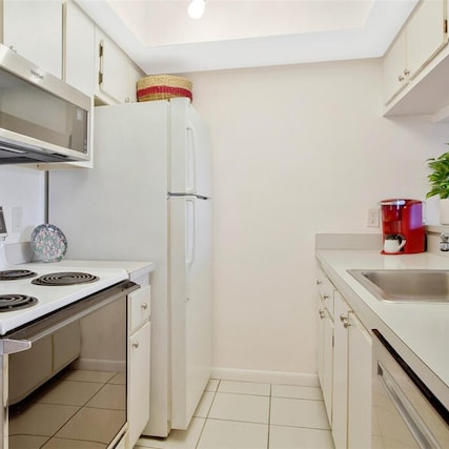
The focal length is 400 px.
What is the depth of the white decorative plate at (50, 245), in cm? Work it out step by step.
Opposite edges: (48, 223), (48, 262)
Actual size ≈ 19.3 cm
Size in the image = 262 − 223 = 39 px
Distance = focal length × actual size ÷ size in the image = 400 × 19.3 ÷ 39 = 197.9 cm
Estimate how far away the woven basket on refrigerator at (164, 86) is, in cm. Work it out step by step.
Opposite edges: (136, 88), (192, 87)
Actual size ≈ 36.0 cm
Size in the image = √((192 − 136)² + (88 − 87)²) = 56 px
Distance = focal length × actual size ÷ size in the image = 400 × 36.0 ÷ 56 = 257.1 cm
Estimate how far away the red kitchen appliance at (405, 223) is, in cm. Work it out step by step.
Opposite edges: (403, 198), (403, 254)
Actual size ≈ 33.0 cm
Size in the image = 254 − 198 = 56 px
Distance = focal length × actual size ÷ size in the image = 400 × 33.0 ÷ 56 = 235.7 cm
